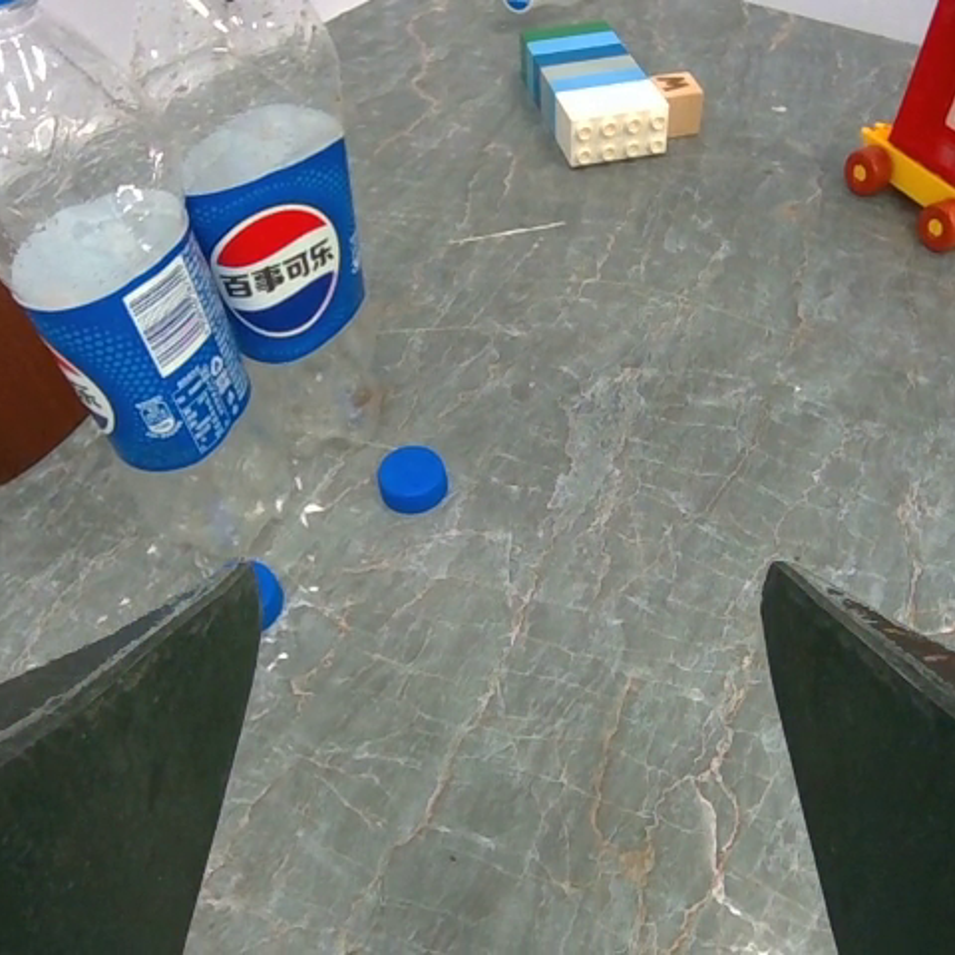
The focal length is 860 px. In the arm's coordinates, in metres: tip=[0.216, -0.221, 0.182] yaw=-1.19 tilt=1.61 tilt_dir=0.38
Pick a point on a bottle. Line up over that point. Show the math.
Bottle: pixel (54, 180)
Going straight down, the gripper lands at: (548, 889)
Offset right in the picture ≈ -0.123 m
Offset up in the picture ≈ 0.129 m
Picture right, in the arm's axes = (cos(yaw), sin(yaw)) = (cos(-1.19), sin(-1.19)) = (0.372, -0.928)
Picture up, in the arm's axes = (-sin(yaw), cos(yaw)) = (0.928, 0.372)
Move = offset right × picture right + offset up × picture up = -0.123 × (0.372, -0.928) + 0.129 × (0.928, 0.372) = (0.074, 0.162) m
New position = tip + move = (0.216, -0.221) + (0.074, 0.162) = (0.290, -0.059) m
Distance to move = √(0.074² + 0.162²) = 0.178 m
Lined up to begin with (within 0.02 m)? 0.178 ≥ 0.02, so no
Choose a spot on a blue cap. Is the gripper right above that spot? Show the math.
Blue cap: pixel (412, 478)
Going straight down, the gripper lands at: (548, 889)
Offset right in the picture ≈ -0.054 m
Offset up in the picture ≈ 0.165 m
Picture right, in the arm's axes = (cos(yaw), sin(yaw)) = (cos(-1.19), sin(-1.19)) = (0.372, -0.928)
Picture up, in the arm's axes = (-sin(yaw), cos(yaw)) = (0.928, 0.372)
Move = offset right × picture right + offset up × picture up = -0.054 × (0.372, -0.928) + 0.165 × (0.928, 0.372) = (0.133, 0.111) m
New position = tip + move = (0.216, -0.221) + (0.133, 0.111) = (0.349, -0.110) m
Distance to move = √(0.133² + 0.111²) = 0.173 m
Lined up (within 0.02 m)? 0.173 ≥ 0.02, so no
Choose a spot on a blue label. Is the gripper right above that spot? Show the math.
Blue label: pixel (277, 223)
Going straight down, the gripper lands at: (548, 889)
Offset right in the picture ≈ -0.087 m
Offset up in the picture ≈ 0.187 m
Picture right, in the arm's axes = (cos(yaw), sin(yaw)) = (cos(-1.19), sin(-1.19)) = (0.372, -0.928)
Picture up, in the arm's axes = (-sin(yaw), cos(yaw)) = (0.928, 0.372)
Move = offset right × picture right + offset up × picture up = -0.087 × (0.372, -0.928) + 0.187 × (0.928, 0.372) = (0.141, 0.150) m
New position = tip + move = (0.216, -0.221) + (0.141, 0.150) = (0.357, -0.071) m
Distance to move = √(0.141² + 0.150²) = 0.206 m
Lined up (within 0.02 m)? 0.206 ≥ 0.02, so no
